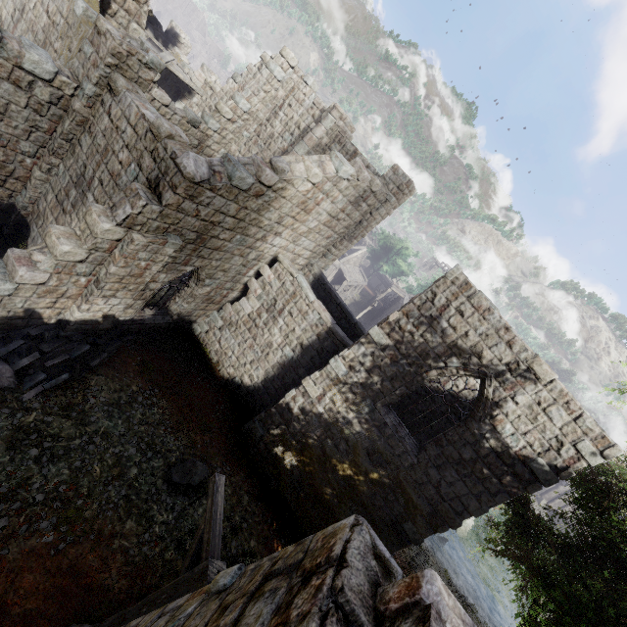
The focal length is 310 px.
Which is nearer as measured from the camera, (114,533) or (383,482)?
(114,533)

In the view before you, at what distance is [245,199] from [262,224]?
1.66 m

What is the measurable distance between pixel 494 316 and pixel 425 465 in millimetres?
4869

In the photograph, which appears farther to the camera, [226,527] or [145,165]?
[226,527]

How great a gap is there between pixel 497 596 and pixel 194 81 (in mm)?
42120

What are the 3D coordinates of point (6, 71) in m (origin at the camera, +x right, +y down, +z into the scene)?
(-7.92, -6.25, 8.09)

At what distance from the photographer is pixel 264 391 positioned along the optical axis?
13367mm

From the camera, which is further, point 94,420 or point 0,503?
point 94,420

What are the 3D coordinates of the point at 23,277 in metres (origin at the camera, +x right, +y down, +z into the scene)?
(-6.86, -0.84, 7.40)

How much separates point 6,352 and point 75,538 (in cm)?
507

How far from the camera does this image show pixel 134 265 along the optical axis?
877 cm

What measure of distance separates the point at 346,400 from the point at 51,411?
8419 mm

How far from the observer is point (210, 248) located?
1064 centimetres

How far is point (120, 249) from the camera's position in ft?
27.1

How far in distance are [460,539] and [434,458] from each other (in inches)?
911

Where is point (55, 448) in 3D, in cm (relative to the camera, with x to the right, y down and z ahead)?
(-656, 342, 796)

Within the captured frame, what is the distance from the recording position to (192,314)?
13.7 m

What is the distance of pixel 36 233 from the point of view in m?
10.7

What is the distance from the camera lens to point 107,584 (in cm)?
698

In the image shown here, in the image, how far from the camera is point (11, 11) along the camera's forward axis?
1180 centimetres

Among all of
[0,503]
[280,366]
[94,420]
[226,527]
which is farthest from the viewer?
[280,366]

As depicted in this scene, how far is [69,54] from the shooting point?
33.2 ft

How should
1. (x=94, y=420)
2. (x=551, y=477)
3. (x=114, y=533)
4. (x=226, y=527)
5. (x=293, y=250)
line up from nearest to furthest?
(x=114, y=533), (x=551, y=477), (x=94, y=420), (x=226, y=527), (x=293, y=250)
